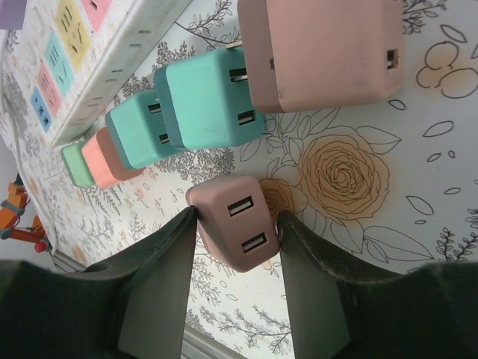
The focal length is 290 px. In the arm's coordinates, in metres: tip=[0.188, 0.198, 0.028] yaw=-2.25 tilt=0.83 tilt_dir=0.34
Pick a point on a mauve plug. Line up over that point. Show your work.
Mauve plug: at (240, 228)
Going straight down, the gripper lands at: (237, 216)
Offset right in the image ~ 0.013 m
Offset up in the image ~ 0.006 m (as if seen from straight overhead; perspective puts the point's pixel below the landing spot)
Image right, in the arm's axes = (cos(yaw), sin(yaw)) = (cos(-2.25), sin(-2.25)) = (-0.628, -0.778)
Image up, in the arm's axes = (-sin(yaw), cos(yaw)) = (0.778, -0.628)
Move = offset right * image right + offset up * image up = 0.013 * (-0.628, -0.778) + 0.006 * (0.778, -0.628) = (-0.003, -0.014) m
Target = tip + move = (0.188, 0.198) + (-0.003, -0.014) = (0.185, 0.184) m
Length of the move = sqrt((-0.003)**2 + (-0.014)**2) = 0.014 m
Lined up before moving (within 0.02 m)? 0.014 < 0.02, so yes
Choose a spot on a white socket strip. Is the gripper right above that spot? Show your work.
White socket strip: at (113, 67)
Going straight down, the gripper lands at: (237, 216)
Offset right in the image ~ -0.091 m
Offset up in the image ~ 0.065 m
Image right, in the arm's axes = (cos(yaw), sin(yaw)) = (cos(-2.25), sin(-2.25)) = (-0.628, -0.778)
Image up, in the arm's axes = (-sin(yaw), cos(yaw)) = (0.778, -0.628)
Move = offset right * image right + offset up * image up = -0.091 * (-0.628, -0.778) + 0.065 * (0.778, -0.628) = (0.108, 0.030) m
Target = tip + move = (0.188, 0.198) + (0.108, 0.030) = (0.296, 0.228) m
Length of the move = sqrt(0.108**2 + 0.030**2) = 0.112 m
Lined up (within 0.02 m)? 0.112 >= 0.02, so no
